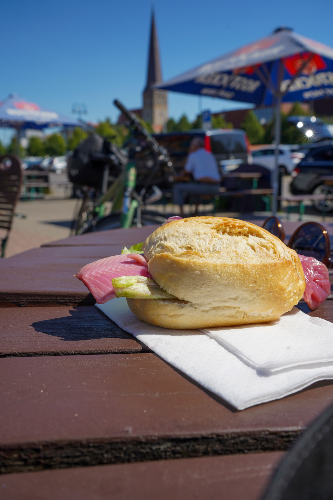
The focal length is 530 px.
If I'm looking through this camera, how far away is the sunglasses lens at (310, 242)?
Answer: Around 0.660 meters.
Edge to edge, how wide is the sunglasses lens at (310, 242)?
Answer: Around 0.045 meters.
